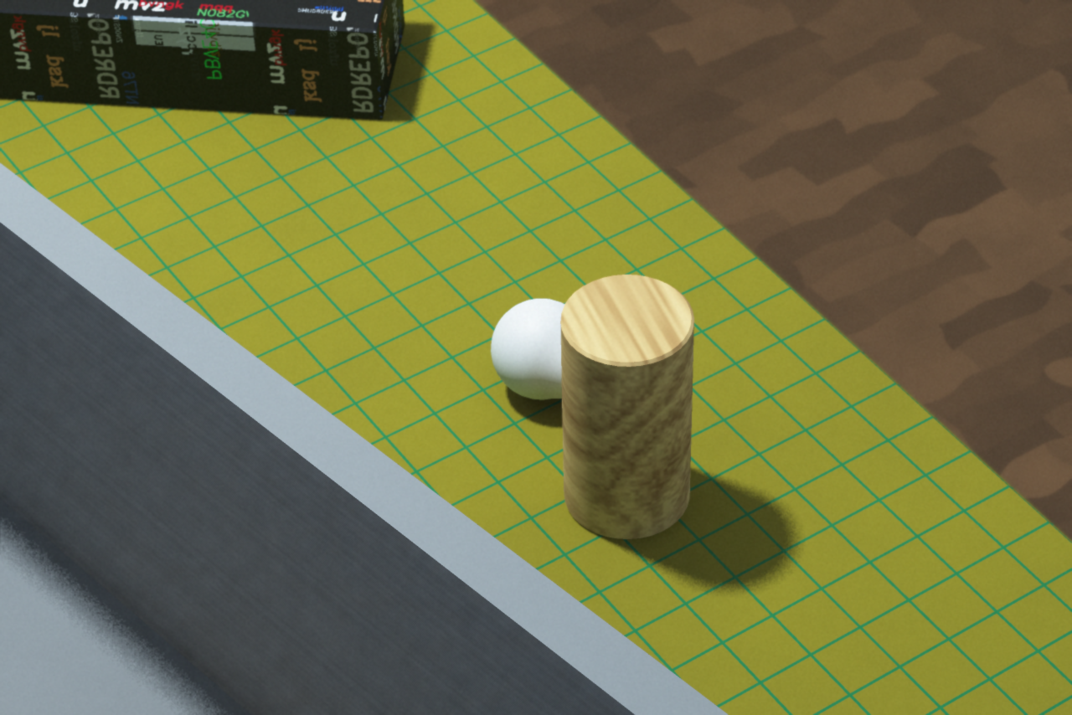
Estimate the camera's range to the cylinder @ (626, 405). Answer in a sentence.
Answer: I'd say 714 millimeters.
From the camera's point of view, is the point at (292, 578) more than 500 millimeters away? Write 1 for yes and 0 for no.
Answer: 1
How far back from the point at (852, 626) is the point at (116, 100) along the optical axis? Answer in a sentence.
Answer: The point at (116, 100) is 156 millimeters farther back.
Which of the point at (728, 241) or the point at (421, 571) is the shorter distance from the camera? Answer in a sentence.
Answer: The point at (421, 571) is in front.
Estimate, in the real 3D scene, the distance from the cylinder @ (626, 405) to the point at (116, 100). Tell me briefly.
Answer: Just about 246 millimeters.
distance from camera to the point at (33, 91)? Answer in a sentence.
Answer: It's 885 millimeters away.
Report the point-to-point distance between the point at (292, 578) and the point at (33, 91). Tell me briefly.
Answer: Best guess: 293 millimeters.
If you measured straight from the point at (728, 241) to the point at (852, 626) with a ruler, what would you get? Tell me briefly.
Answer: Estimated: 151 millimeters.
